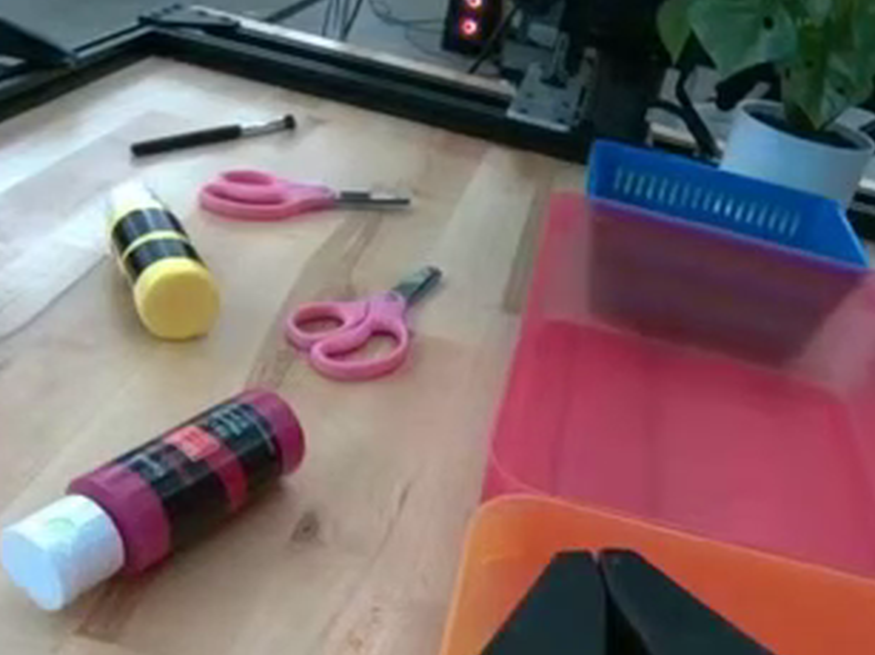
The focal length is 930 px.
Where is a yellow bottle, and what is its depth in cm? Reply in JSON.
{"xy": [158, 260], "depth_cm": 38.5}
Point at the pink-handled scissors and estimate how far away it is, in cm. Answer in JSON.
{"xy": [329, 328], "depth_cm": 43.2}
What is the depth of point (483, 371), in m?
0.431
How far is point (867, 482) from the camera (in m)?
0.420
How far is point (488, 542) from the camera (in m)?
0.244
